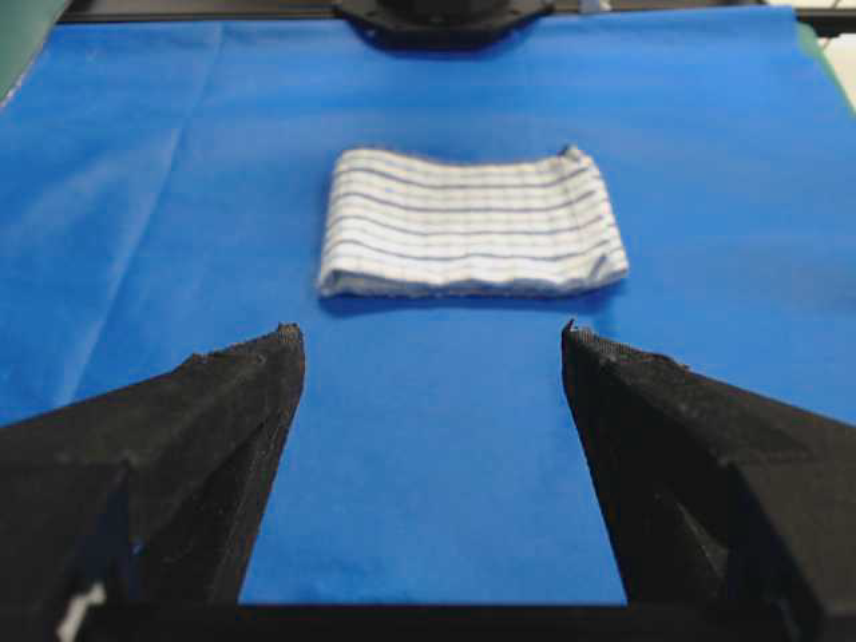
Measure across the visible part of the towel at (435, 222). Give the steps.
True size ≈ 17.8 cm
Edge pixels: (327, 222), (615, 222)
Size in the image = 615 - 327 = 288 px
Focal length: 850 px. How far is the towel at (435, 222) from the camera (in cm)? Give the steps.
Depth = focal length * true size / size in the image = 850 * 17.8 / 288 = 52.5 cm
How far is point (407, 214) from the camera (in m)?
0.54
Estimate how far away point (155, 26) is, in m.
0.79
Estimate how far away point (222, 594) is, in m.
0.12
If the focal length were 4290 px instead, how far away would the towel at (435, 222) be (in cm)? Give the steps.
Depth = focal length * true size / size in the image = 4290 * 17.8 / 288 = 265.1 cm
